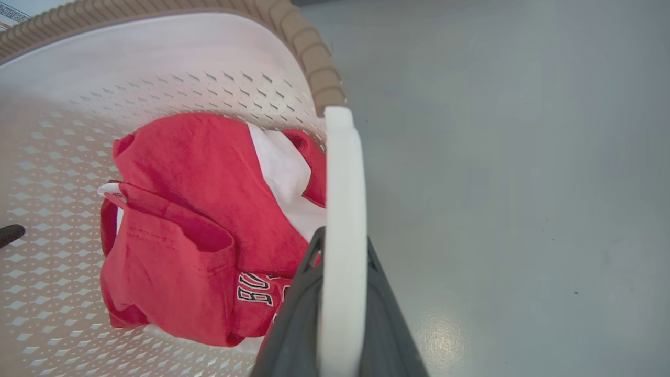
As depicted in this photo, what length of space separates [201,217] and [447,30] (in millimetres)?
209

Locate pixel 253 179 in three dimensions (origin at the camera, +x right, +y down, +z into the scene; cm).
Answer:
(-4.6, -0.5, 14.4)

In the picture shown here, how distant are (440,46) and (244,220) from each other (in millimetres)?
181

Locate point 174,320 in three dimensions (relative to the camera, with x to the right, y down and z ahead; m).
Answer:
(-0.096, 0.079, 0.150)

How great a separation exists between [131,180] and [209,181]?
47 millimetres

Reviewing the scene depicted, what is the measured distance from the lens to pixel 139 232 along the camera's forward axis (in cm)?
14.3

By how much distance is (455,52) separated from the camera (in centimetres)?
18.1

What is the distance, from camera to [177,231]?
5.51 inches

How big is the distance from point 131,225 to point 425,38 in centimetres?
23.0

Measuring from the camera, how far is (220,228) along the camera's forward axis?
146mm

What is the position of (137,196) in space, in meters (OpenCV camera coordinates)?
(-0.114, 0.005, 0.145)

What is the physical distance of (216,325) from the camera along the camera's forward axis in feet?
0.48

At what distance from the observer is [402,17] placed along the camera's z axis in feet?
0.62

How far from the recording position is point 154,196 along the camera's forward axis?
0.472 feet

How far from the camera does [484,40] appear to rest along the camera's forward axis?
0.588 ft

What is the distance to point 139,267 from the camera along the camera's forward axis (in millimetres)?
147

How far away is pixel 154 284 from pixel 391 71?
213mm

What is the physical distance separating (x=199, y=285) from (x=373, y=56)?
0.20 metres
